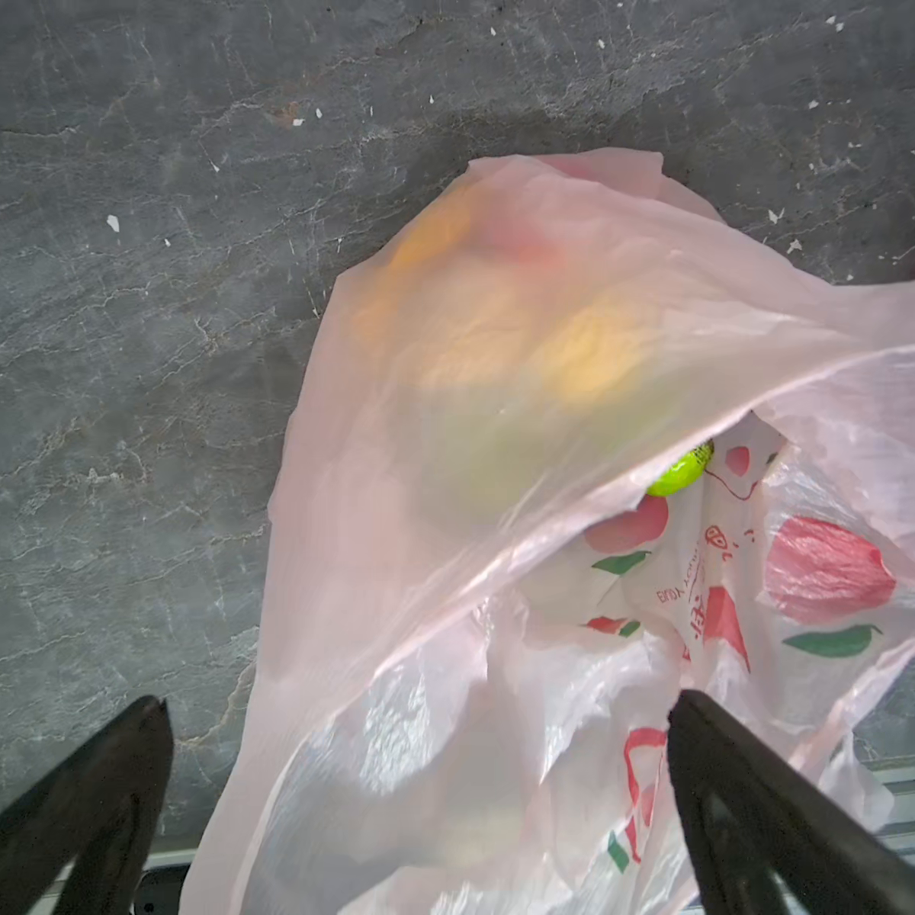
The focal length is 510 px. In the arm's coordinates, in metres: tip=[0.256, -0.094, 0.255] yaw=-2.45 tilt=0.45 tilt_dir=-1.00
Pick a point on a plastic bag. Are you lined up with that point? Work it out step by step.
Plastic bag: pixel (566, 329)
Where the gripper would land: (393, 512)
Gap right in the picture ≈ 0.064 m
Gap up in the picture ≈ 0.087 m
Picture right, in the arm's axes = (cos(yaw), sin(yaw)) = (cos(-2.45), sin(-2.45)) = (-0.770, -0.638)
Picture up, in the arm's axes = (-sin(yaw), cos(yaw)) = (0.638, -0.770)
Move = gap right × picture right + gap up × picture up = 0.064 × (-0.770, -0.638) + 0.087 × (0.638, -0.770) = (0.006, -0.108) m
Goal = tip + move = (0.256, -0.094) + (0.006, -0.108) = (0.262, -0.202) m
Distance to move = √(0.006² + (-0.108)²) = 0.108 m
Lined up (within 0.02 m)? 0.108 ≥ 0.02, so no
